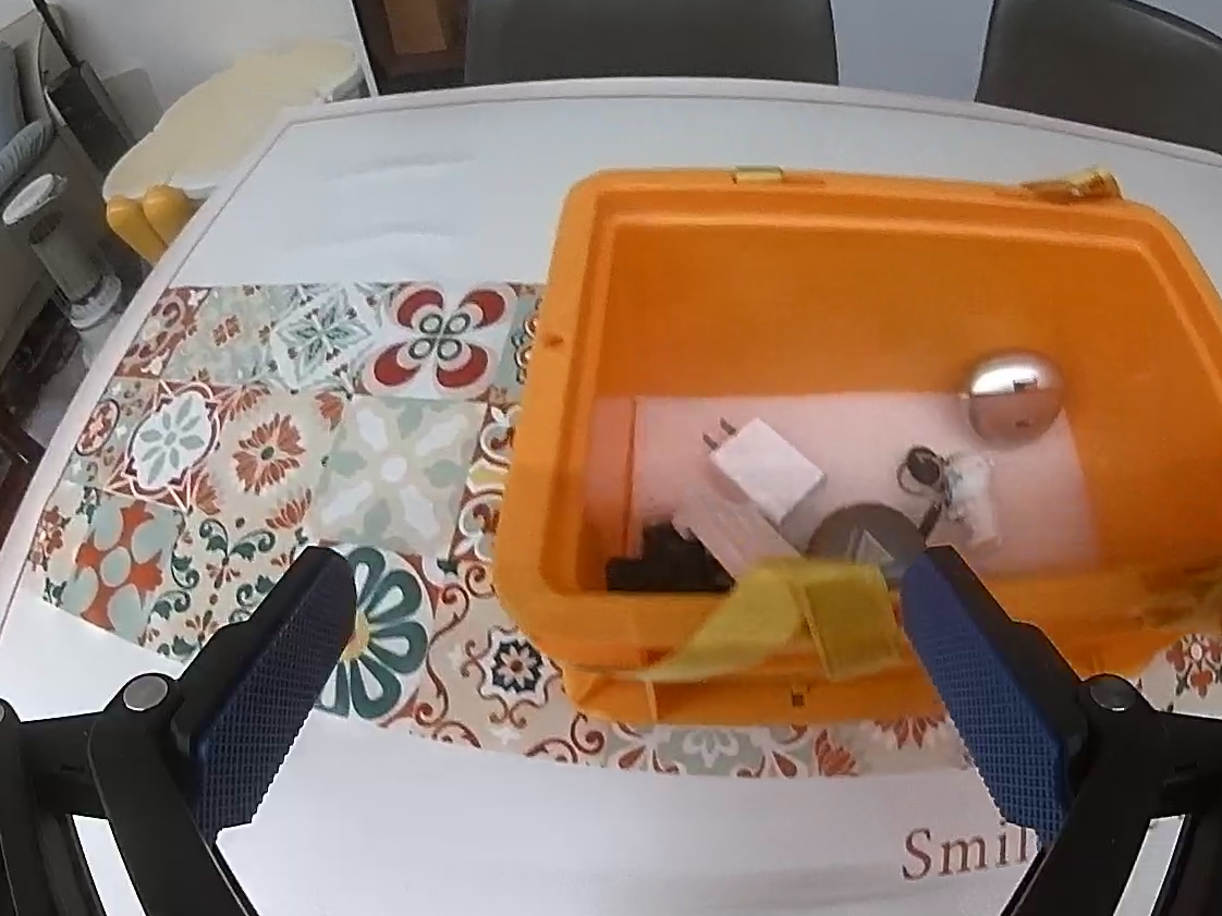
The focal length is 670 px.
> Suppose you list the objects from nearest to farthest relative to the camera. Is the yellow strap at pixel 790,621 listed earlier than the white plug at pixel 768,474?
yes
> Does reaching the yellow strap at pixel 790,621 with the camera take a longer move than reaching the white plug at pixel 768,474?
no
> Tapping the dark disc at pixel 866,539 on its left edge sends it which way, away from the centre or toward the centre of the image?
away from the centre
